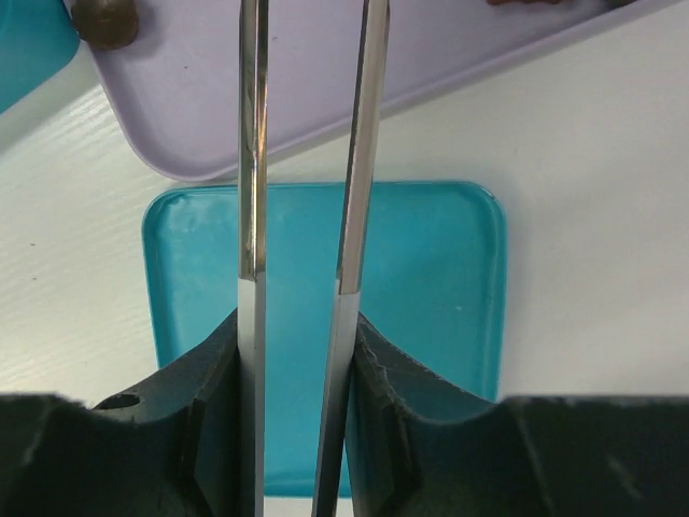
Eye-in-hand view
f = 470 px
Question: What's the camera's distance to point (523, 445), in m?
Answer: 0.04 m

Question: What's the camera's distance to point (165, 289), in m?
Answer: 0.25 m

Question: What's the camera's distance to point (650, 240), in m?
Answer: 0.25 m

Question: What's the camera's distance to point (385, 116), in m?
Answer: 0.23 m

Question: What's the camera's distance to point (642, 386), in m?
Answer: 0.27 m

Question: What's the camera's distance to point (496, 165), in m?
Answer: 0.24 m

